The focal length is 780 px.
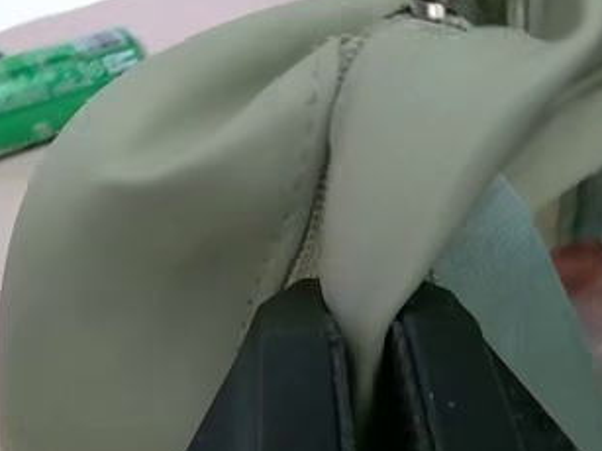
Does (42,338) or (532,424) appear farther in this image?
(42,338)

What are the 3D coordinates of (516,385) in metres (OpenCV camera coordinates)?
(0.019, 0.014, 0.070)

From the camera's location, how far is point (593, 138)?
0.421 feet

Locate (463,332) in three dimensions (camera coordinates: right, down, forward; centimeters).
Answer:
(1.6, 1.0, 7.5)

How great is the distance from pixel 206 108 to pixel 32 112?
390 millimetres

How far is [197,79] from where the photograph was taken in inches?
4.45

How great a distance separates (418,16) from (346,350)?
1.98 inches

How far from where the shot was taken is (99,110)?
0.117 metres

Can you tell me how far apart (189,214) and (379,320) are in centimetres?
3.4

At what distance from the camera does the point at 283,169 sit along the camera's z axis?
3.91 inches

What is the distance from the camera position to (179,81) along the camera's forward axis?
0.374 ft

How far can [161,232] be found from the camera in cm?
10.6

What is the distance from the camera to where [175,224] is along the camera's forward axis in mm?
105

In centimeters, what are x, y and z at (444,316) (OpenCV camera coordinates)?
(1.4, 0.9, 7.8)

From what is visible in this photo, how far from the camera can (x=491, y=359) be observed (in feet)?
0.236

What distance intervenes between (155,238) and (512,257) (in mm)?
48

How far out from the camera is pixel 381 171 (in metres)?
0.089

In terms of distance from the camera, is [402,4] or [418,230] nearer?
[418,230]
